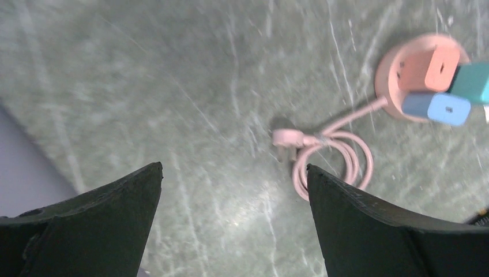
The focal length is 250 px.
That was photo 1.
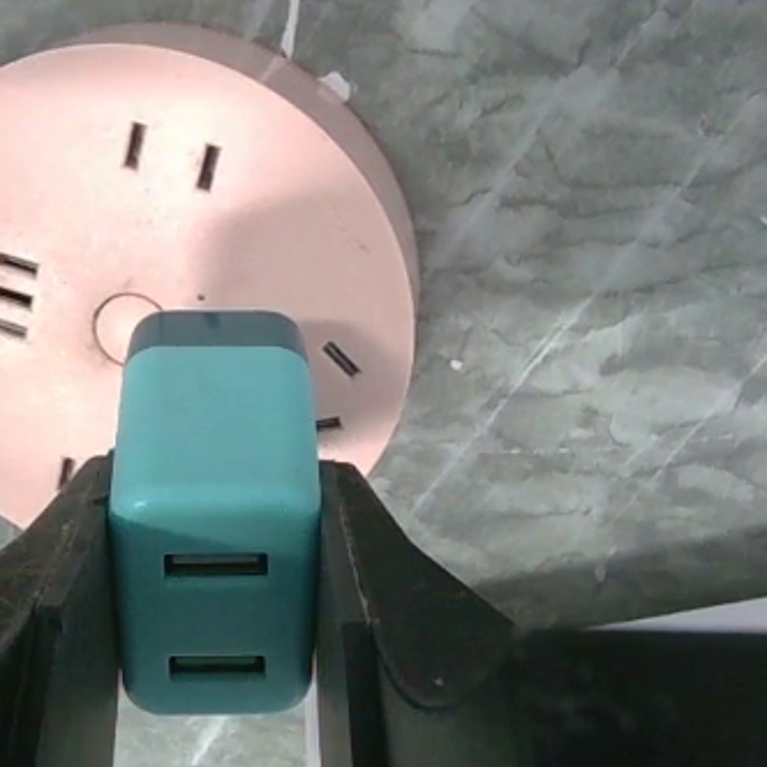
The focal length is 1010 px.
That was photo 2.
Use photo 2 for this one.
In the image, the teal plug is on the left.
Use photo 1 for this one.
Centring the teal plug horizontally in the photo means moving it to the left.
